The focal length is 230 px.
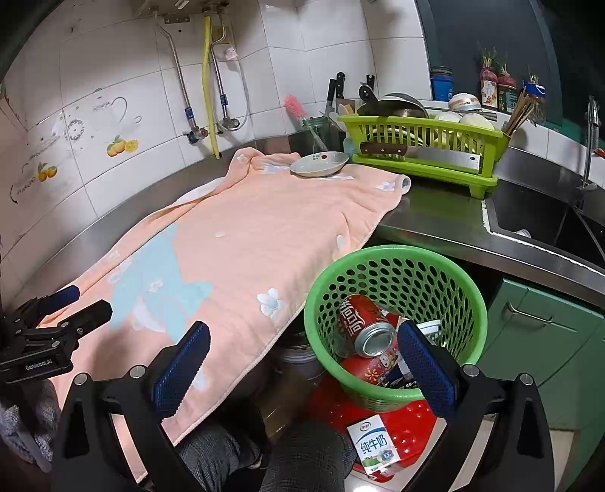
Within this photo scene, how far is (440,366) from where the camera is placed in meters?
0.07

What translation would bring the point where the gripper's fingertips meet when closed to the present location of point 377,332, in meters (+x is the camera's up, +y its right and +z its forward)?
(-0.070, 0.106, 0.176)

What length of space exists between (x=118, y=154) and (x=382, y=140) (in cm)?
72.5

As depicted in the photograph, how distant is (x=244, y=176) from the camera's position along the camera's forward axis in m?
0.78

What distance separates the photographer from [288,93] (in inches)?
27.64

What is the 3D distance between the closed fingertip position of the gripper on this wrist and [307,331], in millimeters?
172

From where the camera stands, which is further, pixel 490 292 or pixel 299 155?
pixel 299 155

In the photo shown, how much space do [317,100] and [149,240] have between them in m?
0.83

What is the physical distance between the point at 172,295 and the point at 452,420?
15.32 inches

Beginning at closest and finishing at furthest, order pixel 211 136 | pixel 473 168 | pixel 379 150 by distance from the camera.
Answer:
pixel 473 168
pixel 379 150
pixel 211 136

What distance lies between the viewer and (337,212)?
1.481ft

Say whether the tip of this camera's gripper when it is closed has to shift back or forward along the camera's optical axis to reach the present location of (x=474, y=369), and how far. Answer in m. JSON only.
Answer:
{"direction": "back", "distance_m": 0.068}

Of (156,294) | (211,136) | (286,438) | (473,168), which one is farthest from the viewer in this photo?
(211,136)

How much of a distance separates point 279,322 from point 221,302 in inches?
3.39

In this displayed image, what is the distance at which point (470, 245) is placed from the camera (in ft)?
1.07

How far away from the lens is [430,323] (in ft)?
1.13

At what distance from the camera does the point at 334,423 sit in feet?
1.23

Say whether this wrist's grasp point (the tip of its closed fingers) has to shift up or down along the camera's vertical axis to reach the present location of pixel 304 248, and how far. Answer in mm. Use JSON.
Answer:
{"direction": "up", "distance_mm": 50}

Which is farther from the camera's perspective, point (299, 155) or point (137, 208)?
point (299, 155)

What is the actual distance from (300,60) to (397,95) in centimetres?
44.5

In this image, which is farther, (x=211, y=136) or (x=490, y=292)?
(x=211, y=136)

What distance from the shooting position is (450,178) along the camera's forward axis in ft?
1.49

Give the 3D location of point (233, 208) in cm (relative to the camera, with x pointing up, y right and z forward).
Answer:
(12.5, -17.2, 56.7)

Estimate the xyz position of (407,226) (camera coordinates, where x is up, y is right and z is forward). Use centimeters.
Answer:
(5.6, 19.6, 39.6)

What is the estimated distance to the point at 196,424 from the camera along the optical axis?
0.673 feet

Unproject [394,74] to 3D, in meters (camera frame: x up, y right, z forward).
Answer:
(0.649, 0.331, 0.587)

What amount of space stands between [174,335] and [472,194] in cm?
67.4
